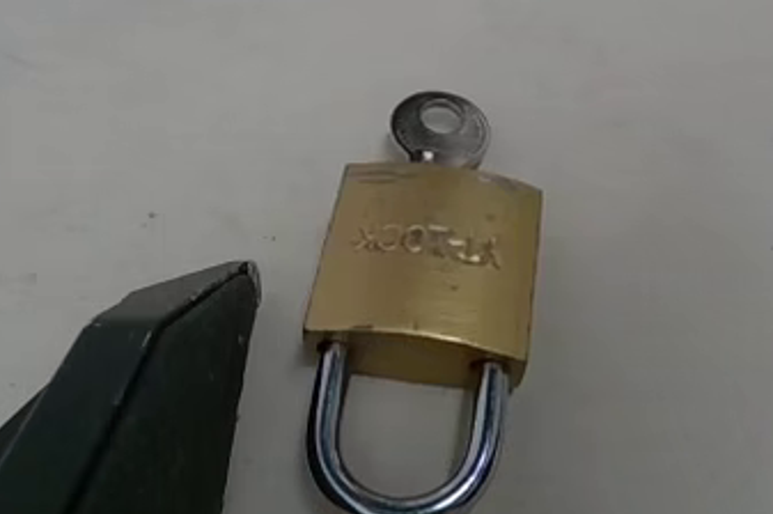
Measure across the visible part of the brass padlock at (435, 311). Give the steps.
Real size ≈ 2.4 cm
Endpoints: (310, 299), (531, 321)
Size in the image = √((531 - 310)² + (321 - 299)²) = 222 px
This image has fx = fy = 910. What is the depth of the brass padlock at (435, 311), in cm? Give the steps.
Distance from the camera = focal length · real size / size in the image = 910 · 2.4 / 222 = 9.8 cm
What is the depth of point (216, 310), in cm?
8.9
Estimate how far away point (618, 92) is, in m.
0.13
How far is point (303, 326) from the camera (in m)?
0.10
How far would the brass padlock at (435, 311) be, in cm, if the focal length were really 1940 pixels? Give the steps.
Distance from the camera = focal length · real size / size in the image = 1940 · 2.4 / 222 = 21.0 cm
